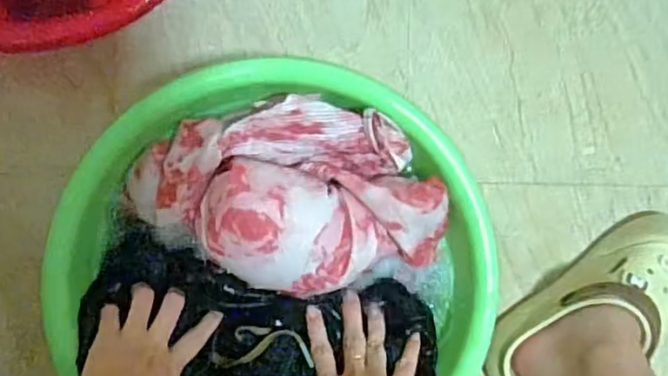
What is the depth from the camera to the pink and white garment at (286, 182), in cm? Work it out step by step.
Opposite edges: (146, 223), (439, 178)
Actual size across the view ≈ 24.7 cm
Apparent size = sqrt((439 - 146)^2 + (223 - 178)^2) = 296 px
Focal length ≈ 630 px
Depth = focal length * actual size / apparent size = 630 * 24.7 / 296 = 52.6 cm
